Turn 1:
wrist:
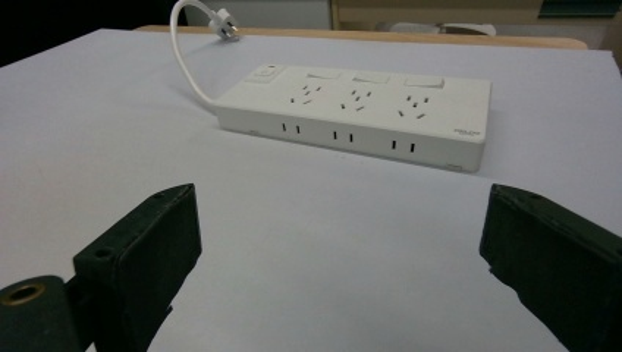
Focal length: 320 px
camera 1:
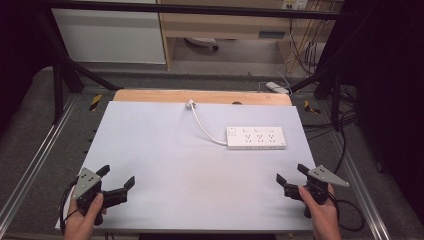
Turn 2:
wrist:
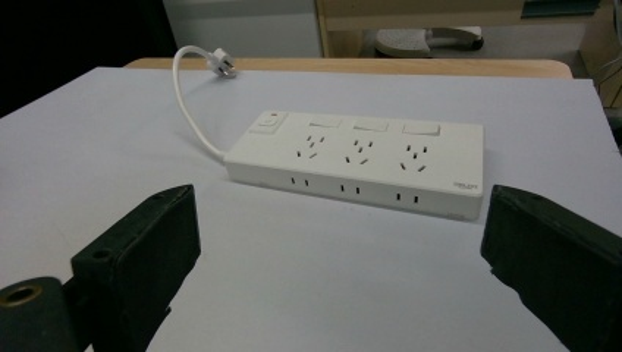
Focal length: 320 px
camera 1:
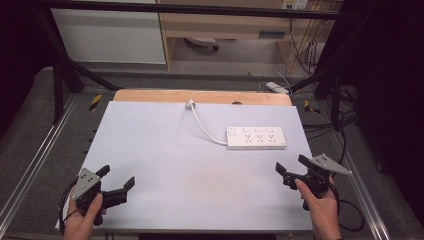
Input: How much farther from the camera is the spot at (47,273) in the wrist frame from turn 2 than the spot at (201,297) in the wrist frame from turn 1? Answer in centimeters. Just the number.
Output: 9.0
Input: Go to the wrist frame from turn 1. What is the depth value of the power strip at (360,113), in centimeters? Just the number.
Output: 23.3
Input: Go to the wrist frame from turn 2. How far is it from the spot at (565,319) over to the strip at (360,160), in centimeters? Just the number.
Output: 19.3
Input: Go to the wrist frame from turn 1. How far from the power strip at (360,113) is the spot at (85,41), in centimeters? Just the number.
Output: 61.6
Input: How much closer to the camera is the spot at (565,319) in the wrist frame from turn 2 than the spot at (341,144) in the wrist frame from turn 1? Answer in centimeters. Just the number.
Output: 17.1
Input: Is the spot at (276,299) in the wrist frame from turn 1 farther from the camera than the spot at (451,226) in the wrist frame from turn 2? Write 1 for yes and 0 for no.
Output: 0
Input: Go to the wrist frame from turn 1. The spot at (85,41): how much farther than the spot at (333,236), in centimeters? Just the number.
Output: 41.0
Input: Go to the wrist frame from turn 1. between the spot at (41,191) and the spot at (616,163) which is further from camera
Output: spot at (41,191)
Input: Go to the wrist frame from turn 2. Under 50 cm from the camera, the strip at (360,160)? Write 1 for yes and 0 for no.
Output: 1
